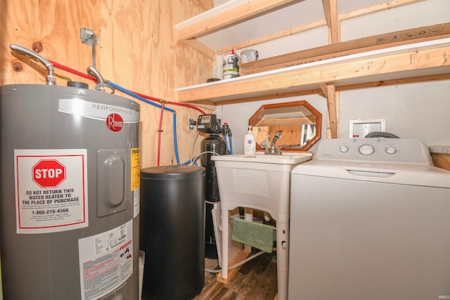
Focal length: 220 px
Prompt: The green cloth at [253, 234] is how far from the camera?
(a) 1218 millimetres
(b) 1826 millimetres
Response: (a) 1218 millimetres

Prompt: How far away from the viewer does the washer lid at [375, 172] sit?
(a) 877 millimetres
(b) 1663 millimetres
Response: (a) 877 millimetres

Prompt: If I'm looking through this camera, how far away is the soap dispenser bottle at [249, 144]?
(a) 2204 millimetres
(b) 1347 millimetres
Response: (b) 1347 millimetres

Prompt: Of the mirror glass at [286, 126] and point [398, 52], which one is farther from the camera?
(a) the mirror glass at [286, 126]
(b) point [398, 52]
Response: (a) the mirror glass at [286, 126]

Prompt: distance from camera to point [117, 102]?
(a) 776 millimetres
(b) 429 millimetres
Response: (a) 776 millimetres

Prompt: What depth would a depth sensor at the camera report for point [119, 212]?
(a) 1156 millimetres
(b) 802 millimetres
Response: (b) 802 millimetres

